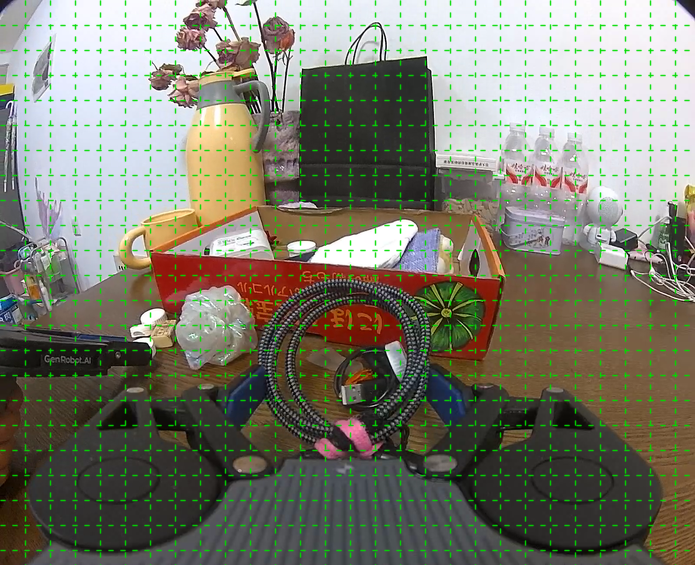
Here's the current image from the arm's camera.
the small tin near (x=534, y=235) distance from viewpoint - 47.0 centimeters
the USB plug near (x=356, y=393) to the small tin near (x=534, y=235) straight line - 45.0 centimeters
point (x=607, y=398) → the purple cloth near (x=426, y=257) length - 19.8 centimeters
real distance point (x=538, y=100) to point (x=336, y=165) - 43.5 centimeters
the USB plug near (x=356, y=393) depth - 17.9 centimeters
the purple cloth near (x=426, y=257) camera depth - 28.2 centimeters
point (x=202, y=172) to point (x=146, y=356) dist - 36.7 centimeters
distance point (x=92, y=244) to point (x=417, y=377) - 159.9 centimeters
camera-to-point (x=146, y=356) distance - 21.1 centimeters
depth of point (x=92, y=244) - 115.0 centimeters
